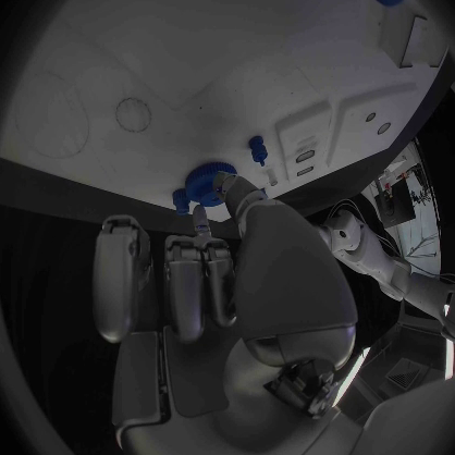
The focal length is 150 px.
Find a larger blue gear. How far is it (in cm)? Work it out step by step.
Location: (198, 183)
Endpoints: (198, 203), (218, 162)
Size in pixels = √((218 - 198)² + (203 - 162)²) = 46 px
Actual size ≈ 4.7 cm
Distance from the camera = focal length · actual size / size in pixels = 150 · 4.7 / 46 = 15.3 cm
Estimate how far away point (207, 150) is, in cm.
12.5
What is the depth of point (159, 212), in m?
0.200
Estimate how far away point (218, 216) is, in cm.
28.7
